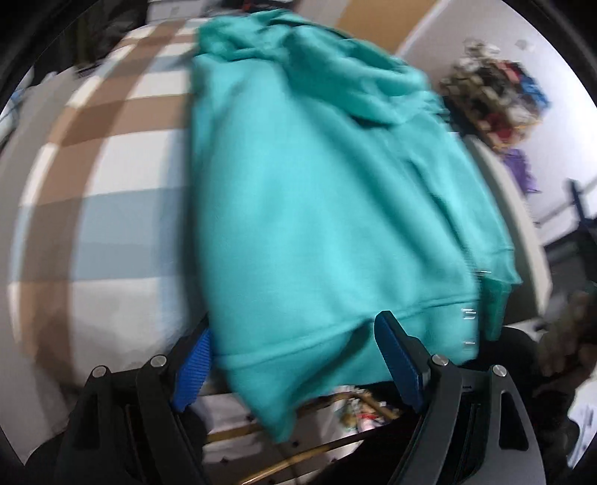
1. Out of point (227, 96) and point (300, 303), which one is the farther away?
point (227, 96)
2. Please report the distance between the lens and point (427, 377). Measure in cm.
6.2 cm
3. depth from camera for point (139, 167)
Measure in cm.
11.5 cm
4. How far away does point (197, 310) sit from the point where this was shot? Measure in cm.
10.5 cm
